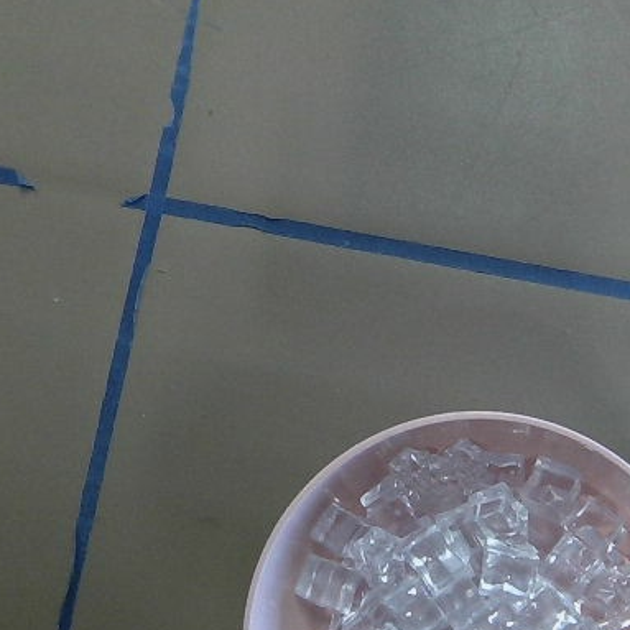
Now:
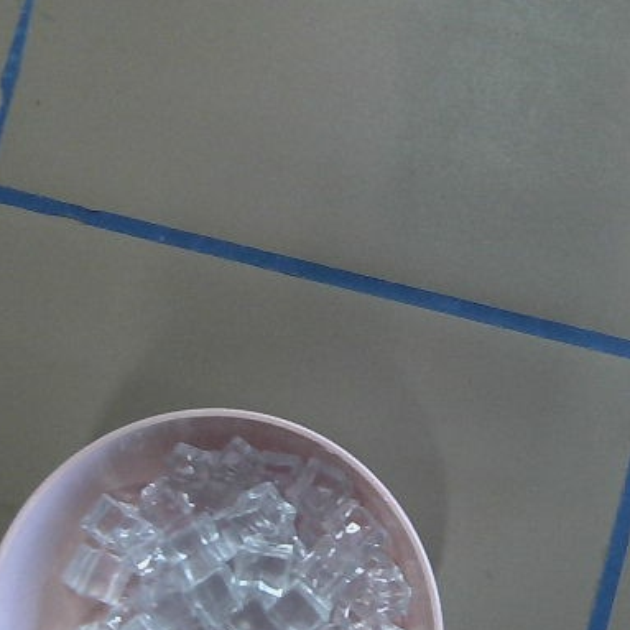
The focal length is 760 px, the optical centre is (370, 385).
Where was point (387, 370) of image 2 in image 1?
[587, 363]
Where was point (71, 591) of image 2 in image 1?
[304, 603]
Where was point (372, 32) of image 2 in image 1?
[548, 21]
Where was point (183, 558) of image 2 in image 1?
[420, 564]
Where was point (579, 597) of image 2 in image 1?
out of view
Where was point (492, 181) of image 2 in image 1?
out of view
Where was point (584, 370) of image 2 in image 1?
out of view
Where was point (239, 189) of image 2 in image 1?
[423, 189]
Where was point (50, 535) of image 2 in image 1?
[290, 548]
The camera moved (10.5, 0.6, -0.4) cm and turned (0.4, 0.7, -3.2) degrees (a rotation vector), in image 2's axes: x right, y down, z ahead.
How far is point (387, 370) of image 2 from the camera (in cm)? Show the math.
Same point in image 1: (587, 363)
Lens distortion: small
With the camera's turn undone = (587, 363) rotated by (-0.4, -0.7, 3.2) degrees = (578, 380)
Shift in x = 578 - 387 = 191 px
Pixels from centre = 578 - 370 = 208 px
Depth = (focal length * move right - pixels from centre * move ahead) / shift = (760 * 10.5 - 208 * (-0.4)) / 191 = (7980 - (-83.2)) / 191 = 8063.2 / 191 = 42.2 cm
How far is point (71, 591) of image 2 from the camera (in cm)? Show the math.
Same point in image 1: (304, 603)
Lens distortion: small
With the camera's turn undone = (304, 603) rotated by (-0.4, -0.7, 3.2) degrees = (282, 605)
Shift in x = 282 - 71 = 211 px
Pixels from centre = 282 - 370 = -88 px
Depth = (focal length * move right - pixels from centre * move ahead) / shift = (760 * 10.5 - (-88) * (-0.4)) / 211 = (7980 - 35.2) / 211 = 7944.8 / 211 = 37.7 cm
